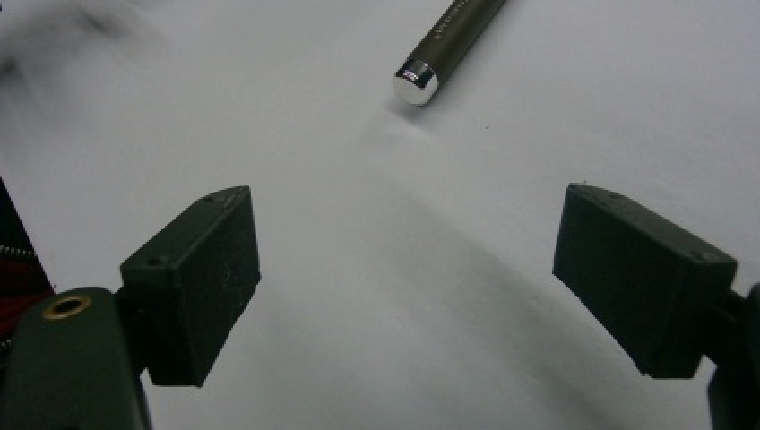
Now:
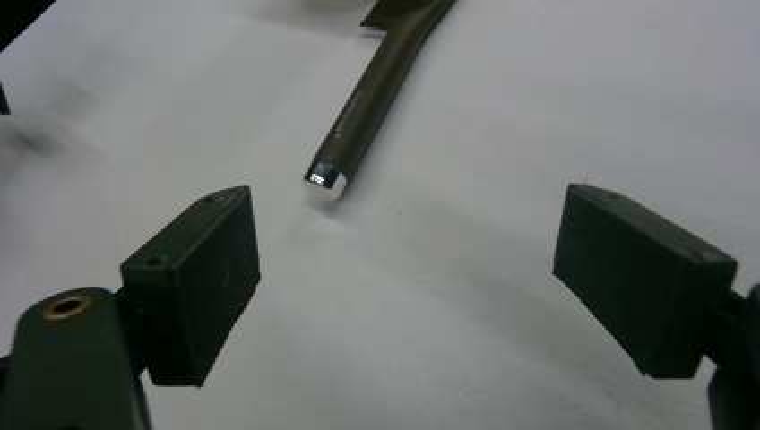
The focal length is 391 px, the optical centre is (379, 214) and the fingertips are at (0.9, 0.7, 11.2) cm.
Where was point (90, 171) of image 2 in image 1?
[158, 56]
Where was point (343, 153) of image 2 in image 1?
[441, 53]
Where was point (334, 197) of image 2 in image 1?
[421, 101]
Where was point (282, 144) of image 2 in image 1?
[367, 48]
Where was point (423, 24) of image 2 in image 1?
out of view
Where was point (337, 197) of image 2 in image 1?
[425, 102]
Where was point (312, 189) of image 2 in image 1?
[401, 87]
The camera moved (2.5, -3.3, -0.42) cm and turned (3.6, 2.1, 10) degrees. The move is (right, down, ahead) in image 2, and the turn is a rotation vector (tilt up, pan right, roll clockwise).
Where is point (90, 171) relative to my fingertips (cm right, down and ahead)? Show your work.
Match in image 1: (158, 56)
Lens distortion: small
Corrected for the turn = (158, 56) rotated by (-3.6, -2.1, -10) degrees = (121, 122)
Shift in y = 122 - 171 = -49 px
Pixels from centre = 122 - 214 = -92 px
Depth = (focal length * move down - pixels from centre * move ahead) / shift = (391 * (-3.3) - (-92) * (-0.42)) / (-49) = (-1290.3 - 38.64) / (-49) = -1328.94 / (-49) = 27.1 cm
Right of the camera: about -20.2 cm
Down from the camera: about -3.1 cm
Offset = (right, down, depth) - fingertips = (-20.2, -3.1, 27.1) - (0.9, 0.7, 11.2) = (-21.1, -3.8, 15.9) cm
Would closing now pinch that exact spot? no
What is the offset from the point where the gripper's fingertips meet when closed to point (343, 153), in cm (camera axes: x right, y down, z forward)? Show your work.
Match in image 1: (441, 53)
Lens distortion: small
Corrected for the turn = (441, 53) rotated by (-3.6, -2.1, -10) degrees = (399, 75)
Shift in y = 75 - 153 = -78 px
Pixels from centre = 75 - 214 = -139 px
Depth = (focal length * move down - pixels from centre * move ahead) / shift = (391 * (-3.3) - (-139) * (-0.42)) / (-78) = (-1290.3 - 58.38) / (-78) = -1348.68 / (-78) = 17.3 cm
Right of the camera = (x - centre x) * depth / focal length = (343 - 379) * 17.3 / 391 = -1.6 cm
Down from the camera = (y - centre y) * depth / focal length = (153 - 214) * 17.3 / 391 = -2.7 cm
Offset = (right, down, depth) - fingertips = (-1.6, -2.7, 17.3) - (0.9, 0.7, 11.2) = (-2.5, -3.4, 6.1) cm
Would closing now pinch that exact spot? no
